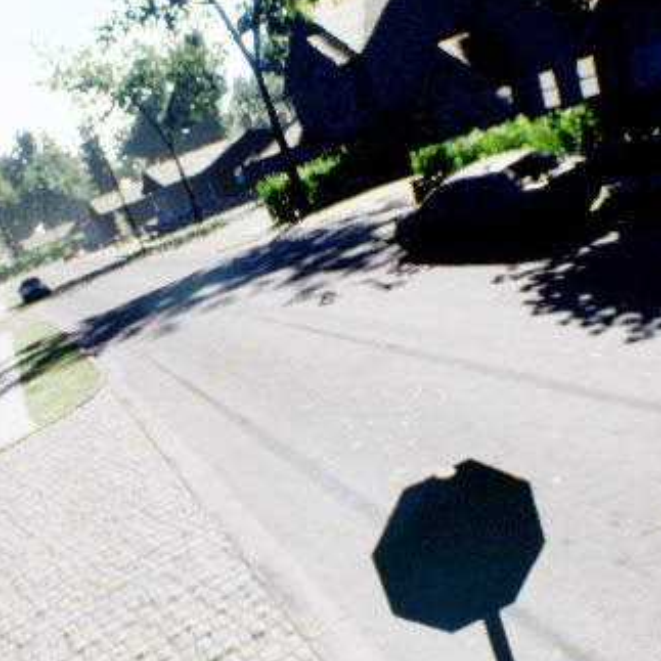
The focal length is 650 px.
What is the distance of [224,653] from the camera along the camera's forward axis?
16.2ft

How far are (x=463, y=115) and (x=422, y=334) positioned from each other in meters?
28.1

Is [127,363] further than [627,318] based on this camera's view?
Yes

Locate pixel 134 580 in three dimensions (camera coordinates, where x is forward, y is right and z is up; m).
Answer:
(6.28, -1.99, -2.53)

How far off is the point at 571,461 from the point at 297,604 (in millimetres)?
2763

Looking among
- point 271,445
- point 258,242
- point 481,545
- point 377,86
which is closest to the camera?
point 481,545

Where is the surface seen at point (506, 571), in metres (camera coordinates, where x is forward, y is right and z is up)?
(2.02, 0.52, -0.74)

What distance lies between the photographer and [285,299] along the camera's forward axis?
16.8m

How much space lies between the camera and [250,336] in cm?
1435

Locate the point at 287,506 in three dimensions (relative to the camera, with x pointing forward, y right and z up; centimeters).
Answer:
(683, -48, -188)

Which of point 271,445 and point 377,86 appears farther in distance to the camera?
point 377,86

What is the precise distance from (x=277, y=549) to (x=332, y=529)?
56 centimetres

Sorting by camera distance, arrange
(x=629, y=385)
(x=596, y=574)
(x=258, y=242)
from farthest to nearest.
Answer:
(x=258, y=242), (x=629, y=385), (x=596, y=574)

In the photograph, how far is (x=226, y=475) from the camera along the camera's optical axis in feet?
26.3

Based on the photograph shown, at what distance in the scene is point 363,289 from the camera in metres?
15.0

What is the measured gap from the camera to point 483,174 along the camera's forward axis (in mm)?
14046

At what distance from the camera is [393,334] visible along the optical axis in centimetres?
1121

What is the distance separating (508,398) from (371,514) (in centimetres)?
236

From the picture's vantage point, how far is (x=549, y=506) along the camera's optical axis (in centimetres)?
555

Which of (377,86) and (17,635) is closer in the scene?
(17,635)

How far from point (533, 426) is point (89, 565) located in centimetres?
495

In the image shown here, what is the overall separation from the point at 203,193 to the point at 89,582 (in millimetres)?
70766

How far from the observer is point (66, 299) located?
3813cm
